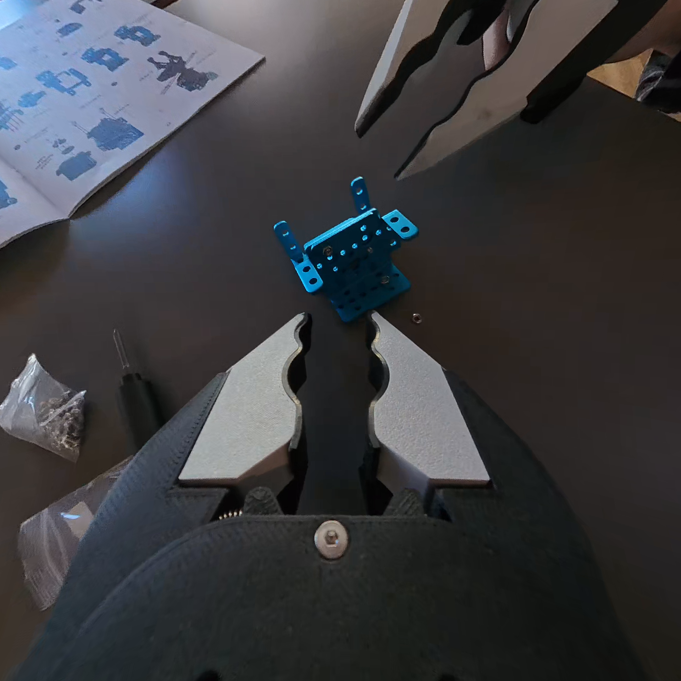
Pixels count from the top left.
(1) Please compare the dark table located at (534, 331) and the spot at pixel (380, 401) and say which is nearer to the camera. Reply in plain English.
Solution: Comparing how far the dark table located at (534, 331) and the spot at pixel (380, 401) are from the camera, the nearer is the spot at pixel (380, 401).
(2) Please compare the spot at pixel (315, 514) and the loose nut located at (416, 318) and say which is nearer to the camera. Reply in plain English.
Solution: Comparing how far the spot at pixel (315, 514) and the loose nut located at (416, 318) are from the camera, the nearer is the spot at pixel (315, 514).
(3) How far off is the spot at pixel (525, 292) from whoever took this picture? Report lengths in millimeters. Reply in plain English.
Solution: Seen from the camera, the spot at pixel (525, 292) lies at a depth of 159mm.
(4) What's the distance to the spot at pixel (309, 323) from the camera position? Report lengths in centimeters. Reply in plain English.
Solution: In camera coordinates, the spot at pixel (309, 323) has a depth of 12.9cm.
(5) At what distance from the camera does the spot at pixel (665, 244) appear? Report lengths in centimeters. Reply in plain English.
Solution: Measured from the camera, the spot at pixel (665, 244) is 16.0cm away.
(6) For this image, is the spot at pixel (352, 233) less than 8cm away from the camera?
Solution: No.
